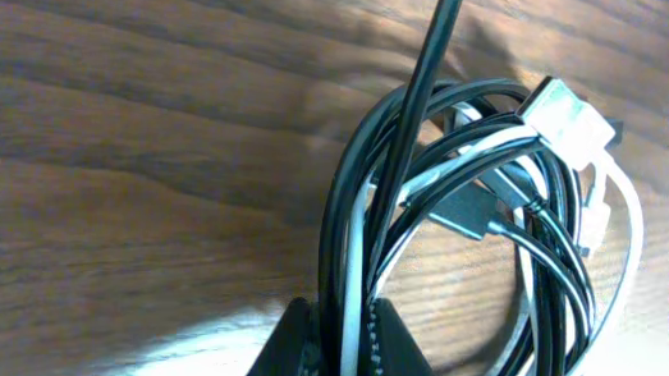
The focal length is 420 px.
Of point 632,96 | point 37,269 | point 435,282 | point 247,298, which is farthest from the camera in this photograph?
point 632,96

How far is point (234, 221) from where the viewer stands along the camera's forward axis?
99mm

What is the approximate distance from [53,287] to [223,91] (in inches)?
2.09

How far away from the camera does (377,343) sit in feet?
0.24

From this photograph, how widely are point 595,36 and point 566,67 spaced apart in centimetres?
2.1

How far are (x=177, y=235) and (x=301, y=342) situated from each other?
0.129 ft

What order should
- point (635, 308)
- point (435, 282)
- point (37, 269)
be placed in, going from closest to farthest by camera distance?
point (37, 269)
point (435, 282)
point (635, 308)

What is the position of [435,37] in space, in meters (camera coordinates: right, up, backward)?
(0.021, 0.031, -0.083)

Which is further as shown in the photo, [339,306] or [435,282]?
[435,282]

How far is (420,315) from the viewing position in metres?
0.13

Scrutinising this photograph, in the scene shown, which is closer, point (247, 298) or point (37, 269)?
point (37, 269)

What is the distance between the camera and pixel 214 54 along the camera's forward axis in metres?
0.09

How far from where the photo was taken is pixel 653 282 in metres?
0.19

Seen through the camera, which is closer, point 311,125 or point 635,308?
point 311,125

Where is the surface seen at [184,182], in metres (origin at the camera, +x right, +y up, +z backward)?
(-0.033, 0.001, -0.093)

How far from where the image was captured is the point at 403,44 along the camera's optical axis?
0.11 meters

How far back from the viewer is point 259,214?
102 mm

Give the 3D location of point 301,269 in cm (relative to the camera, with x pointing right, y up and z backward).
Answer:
(-0.9, -2.1, -10.8)

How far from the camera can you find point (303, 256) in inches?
4.26

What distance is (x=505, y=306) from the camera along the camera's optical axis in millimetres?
144

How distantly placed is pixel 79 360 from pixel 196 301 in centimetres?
2.5

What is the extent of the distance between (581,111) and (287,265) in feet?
0.27

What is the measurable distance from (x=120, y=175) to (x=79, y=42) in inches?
1.07
